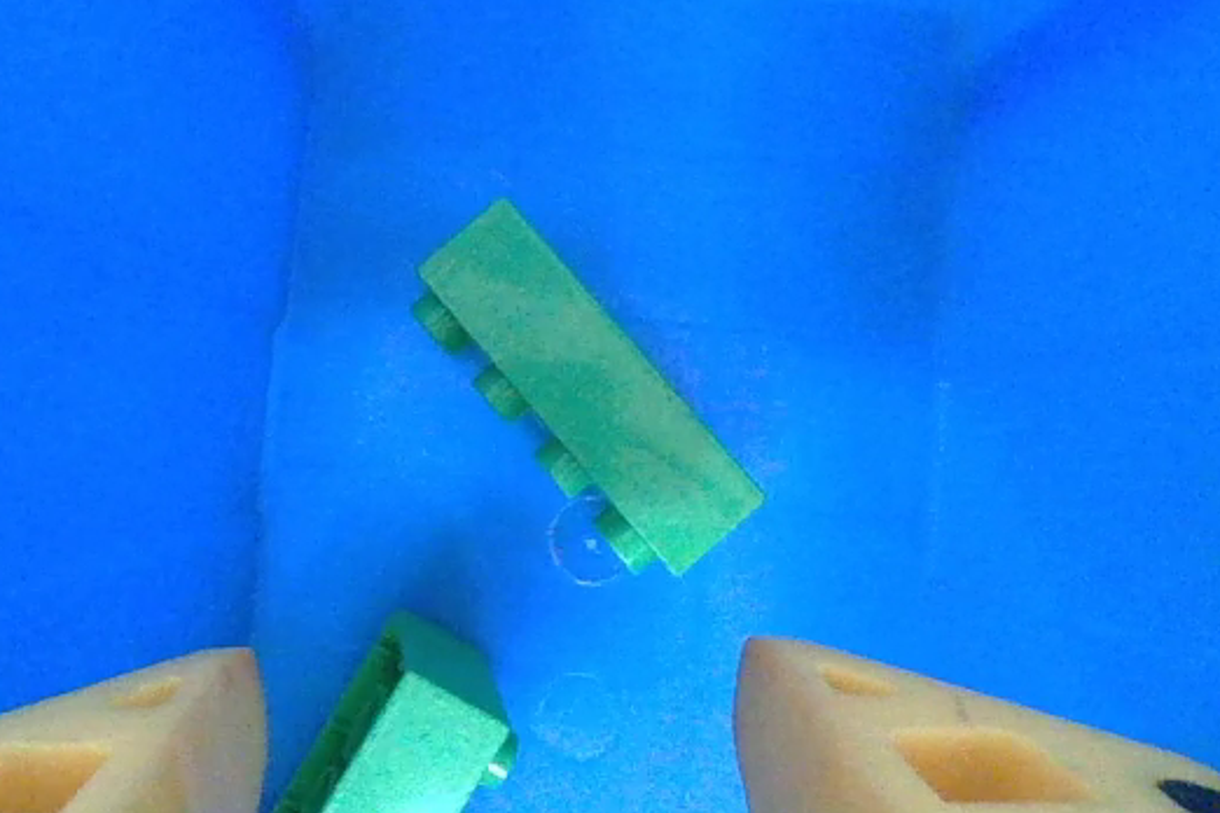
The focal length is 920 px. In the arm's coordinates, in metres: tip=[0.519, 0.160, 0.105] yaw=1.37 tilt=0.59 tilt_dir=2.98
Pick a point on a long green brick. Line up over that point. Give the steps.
Long green brick: at (632, 440)
Going straight down, the gripper lands at: (512, 591)
Gap right in the picture: about 0.020 m
Gap up in the picture: about 0.027 m
Picture right, in the arm's axes = (cos(yaw), sin(yaw)) = (cos(1.37), sin(1.37)) = (0.199, 0.980)
Picture up, in the arm's axes = (-sin(yaw), cos(yaw)) = (-0.980, 0.199)
Move = gap right * picture right + gap up * picture up = 0.020 * (0.199, 0.980) + 0.027 * (-0.980, 0.199) = (-0.022, 0.025) m
New position = tip + move = (0.519, 0.160) + (-0.022, 0.025) = (0.497, 0.185) m
Length of the move = sqrt((-0.022)^2 + 0.025^2) = 0.033 m
Lined up already (within 0.02 m)? 0.033 >= 0.02, so no
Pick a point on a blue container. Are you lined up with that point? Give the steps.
Blue container: at (132, 78)
Going straight down, the gripper lands at: (512, 591)
Gap right in the picture: about -0.041 m
Gap up in the picture: about 0.068 m
Picture right, in the arm's axes = (cos(yaw), sin(yaw)) = (cos(1.37), sin(1.37)) = (0.199, 0.980)
Picture up, in the arm's axes = (-sin(yaw), cos(yaw)) = (-0.980, 0.199)
Move = gap right * picture right + gap up * picture up = -0.041 * (0.199, 0.980) + 0.068 * (-0.980, 0.199) = (-0.075, -0.027) m
New position = tip + move = (0.519, 0.160) + (-0.075, -0.027) = (0.444, 0.133) m
Length of the move = sqrt((-0.075)^2 + (-0.027)^2) = 0.080 m
Lined up (within 0.02 m)? 0.080 >= 0.02, so no
